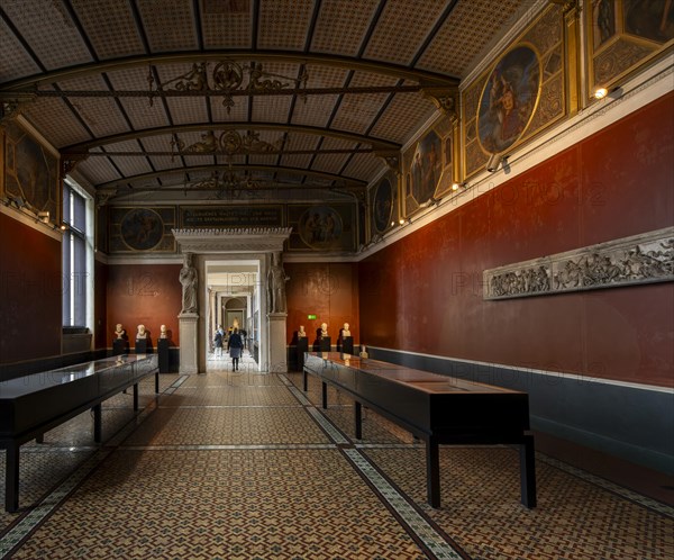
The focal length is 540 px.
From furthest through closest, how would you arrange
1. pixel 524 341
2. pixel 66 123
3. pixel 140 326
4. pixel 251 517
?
pixel 140 326, pixel 66 123, pixel 524 341, pixel 251 517

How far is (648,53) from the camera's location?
546 centimetres

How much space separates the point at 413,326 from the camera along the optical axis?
44.0ft

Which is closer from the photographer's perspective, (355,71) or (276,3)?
(276,3)

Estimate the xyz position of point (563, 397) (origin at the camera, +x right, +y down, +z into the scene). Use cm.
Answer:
(297, 154, 709)

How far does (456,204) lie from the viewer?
417 inches

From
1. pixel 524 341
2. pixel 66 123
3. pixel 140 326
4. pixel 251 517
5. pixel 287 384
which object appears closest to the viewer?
pixel 251 517

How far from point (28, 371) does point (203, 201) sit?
9.55m

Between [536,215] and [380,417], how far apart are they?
410 cm

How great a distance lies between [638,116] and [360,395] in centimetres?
459

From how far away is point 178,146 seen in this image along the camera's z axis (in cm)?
1465

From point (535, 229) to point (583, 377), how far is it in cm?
218

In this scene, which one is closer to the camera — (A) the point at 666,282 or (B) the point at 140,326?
(A) the point at 666,282

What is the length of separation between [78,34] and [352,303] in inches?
502

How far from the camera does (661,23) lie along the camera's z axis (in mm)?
5258

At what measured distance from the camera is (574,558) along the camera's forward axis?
3645 mm

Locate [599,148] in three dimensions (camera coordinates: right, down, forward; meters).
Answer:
(3.06, -1.53, 6.29)

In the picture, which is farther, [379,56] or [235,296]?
[235,296]

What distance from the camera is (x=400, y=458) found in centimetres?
643

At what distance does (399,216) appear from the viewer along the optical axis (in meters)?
14.4

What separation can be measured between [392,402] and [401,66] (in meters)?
7.19

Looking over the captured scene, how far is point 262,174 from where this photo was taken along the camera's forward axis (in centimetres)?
1962

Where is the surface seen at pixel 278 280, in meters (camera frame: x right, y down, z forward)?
(-2.04, 0.02, 18.64)
